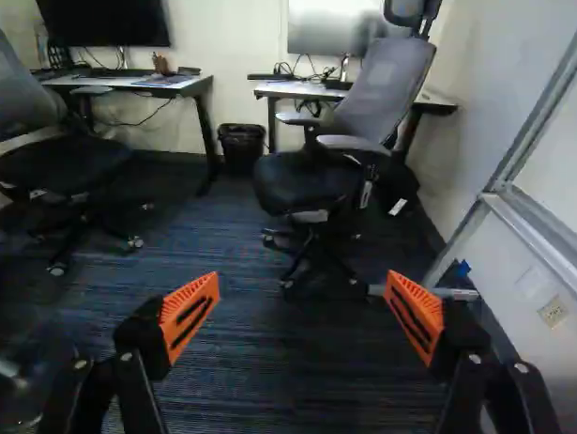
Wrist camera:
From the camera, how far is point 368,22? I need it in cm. About 144.3 cm.
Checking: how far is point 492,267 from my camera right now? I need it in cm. Roughly 99.9 cm from the viewpoint.
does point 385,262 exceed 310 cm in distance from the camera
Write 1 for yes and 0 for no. 0
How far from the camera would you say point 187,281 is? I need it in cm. Its depth is about 117.9 cm.
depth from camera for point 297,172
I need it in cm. Depth: 101.5 cm.
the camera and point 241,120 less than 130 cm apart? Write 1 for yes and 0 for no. 0
